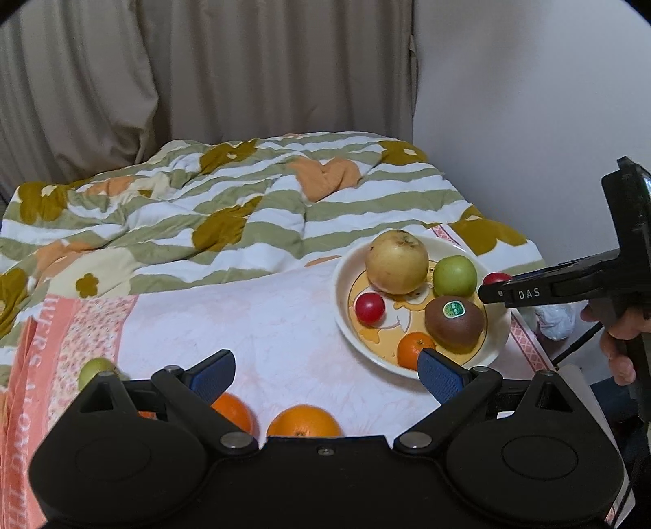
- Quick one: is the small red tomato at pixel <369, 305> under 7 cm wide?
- Yep
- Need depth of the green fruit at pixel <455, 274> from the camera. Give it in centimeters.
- 30.5 cm from the camera.
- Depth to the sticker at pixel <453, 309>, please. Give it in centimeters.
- 27.5 cm from the camera.
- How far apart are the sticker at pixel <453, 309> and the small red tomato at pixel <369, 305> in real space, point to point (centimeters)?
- About 8.3 cm apart.
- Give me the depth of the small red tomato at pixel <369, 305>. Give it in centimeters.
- Close to 30.2 cm.
